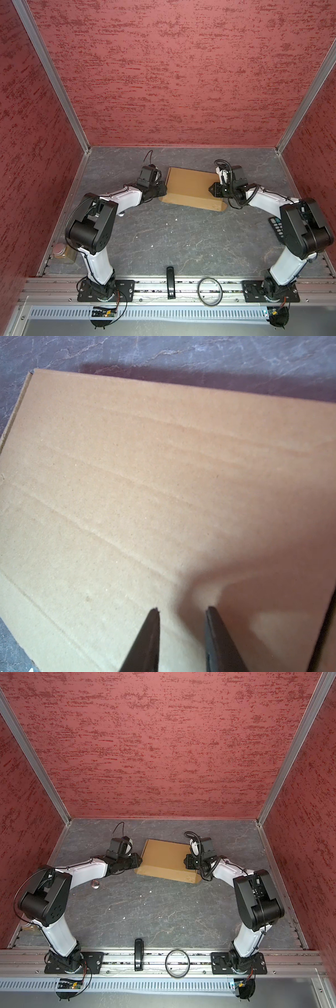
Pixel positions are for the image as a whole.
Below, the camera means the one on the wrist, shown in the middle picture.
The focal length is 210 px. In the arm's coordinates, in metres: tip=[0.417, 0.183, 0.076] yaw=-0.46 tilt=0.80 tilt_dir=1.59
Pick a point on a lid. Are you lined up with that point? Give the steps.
Lid: pixel (159, 497)
Where the gripper would land if lowered vertically: (186, 618)
Offset right in the image ≈ -0.016 m
Offset up in the image ≈ 0.057 m
Image right, in the arm's axes = (cos(yaw), sin(yaw)) = (cos(-0.46), sin(-0.46)) = (0.896, -0.444)
Image up, in the arm's axes = (-sin(yaw), cos(yaw)) = (0.444, 0.896)
Move = offset right × image right + offset up × image up = -0.016 × (0.896, -0.444) + 0.057 × (0.444, 0.896) = (0.011, 0.058) m
Goal = tip + move = (0.417, 0.183) + (0.011, 0.058) = (0.428, 0.241) m
Distance to move = √(0.011² + 0.058²) = 0.059 m
Lined up (within 0.02 m)? 0.059 ≥ 0.02, so no
